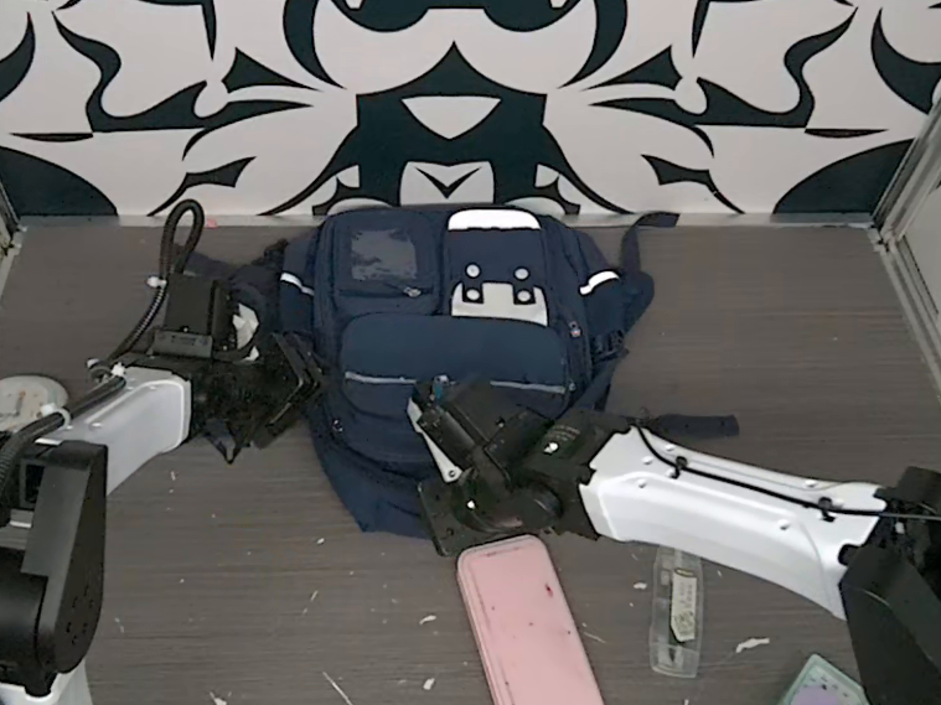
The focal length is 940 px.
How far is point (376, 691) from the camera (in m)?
0.864
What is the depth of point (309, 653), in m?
0.897
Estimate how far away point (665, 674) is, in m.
0.869
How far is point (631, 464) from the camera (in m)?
0.608
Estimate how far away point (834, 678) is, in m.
0.849
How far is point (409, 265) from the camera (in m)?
1.125
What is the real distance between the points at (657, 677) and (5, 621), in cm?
60.3
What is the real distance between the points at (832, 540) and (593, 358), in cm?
54.4
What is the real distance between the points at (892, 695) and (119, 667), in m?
0.665
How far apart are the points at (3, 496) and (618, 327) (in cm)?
70.7
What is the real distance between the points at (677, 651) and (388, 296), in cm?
48.6
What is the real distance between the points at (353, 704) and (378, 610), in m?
0.091
